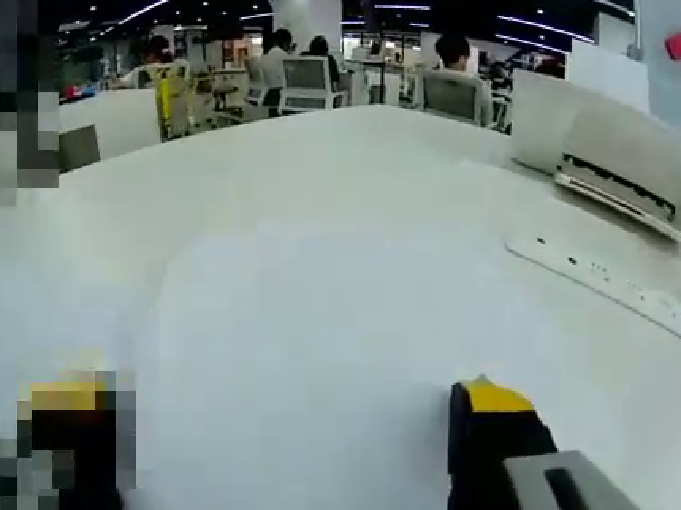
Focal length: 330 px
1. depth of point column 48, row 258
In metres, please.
Approximately 0.163 metres.
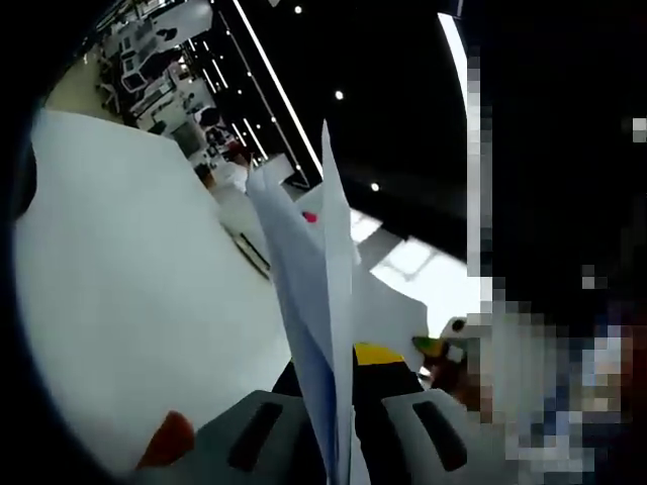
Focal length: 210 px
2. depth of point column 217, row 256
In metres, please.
Approximately 0.422 metres.
